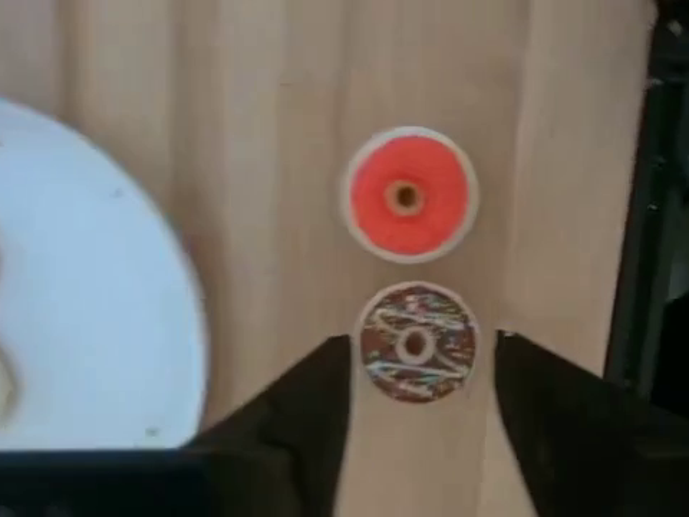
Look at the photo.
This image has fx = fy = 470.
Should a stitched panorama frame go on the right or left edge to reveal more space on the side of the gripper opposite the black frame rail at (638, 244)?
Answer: Left.
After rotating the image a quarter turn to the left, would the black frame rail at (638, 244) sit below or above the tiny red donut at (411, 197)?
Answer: Above.
